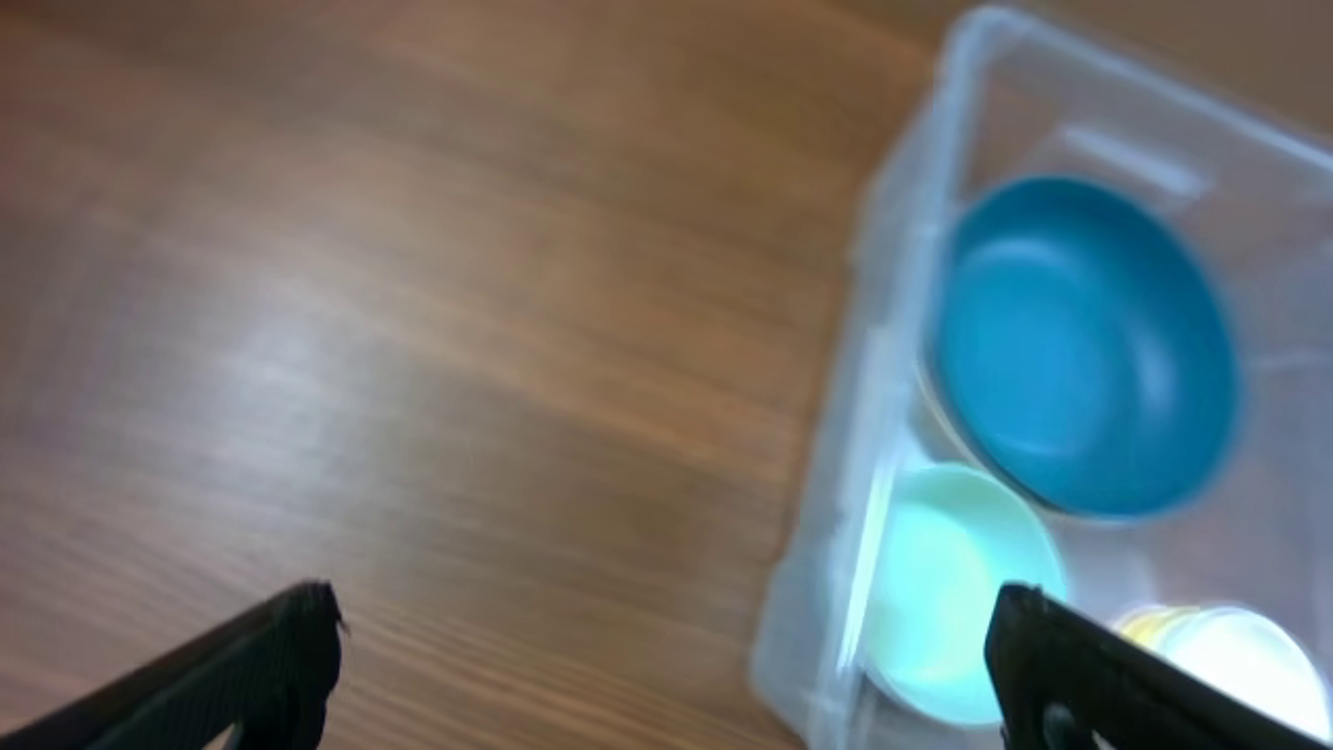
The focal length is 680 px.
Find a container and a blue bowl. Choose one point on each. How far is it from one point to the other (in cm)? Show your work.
Container: at (1048, 105), depth ≈ 38.0 cm
Blue bowl: at (1086, 357), depth ≈ 42.9 cm
Gap in the image plane ≈ 15.1 cm
Depth gap = 42.9 − 38.0 = 4.9 cm
Distance = √(gap in the image plane² + depth gap²) = √(15.1² + 4.9²) = 15.9 cm
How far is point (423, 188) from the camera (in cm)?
40.2
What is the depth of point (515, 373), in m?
0.379
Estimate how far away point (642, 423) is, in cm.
38.5
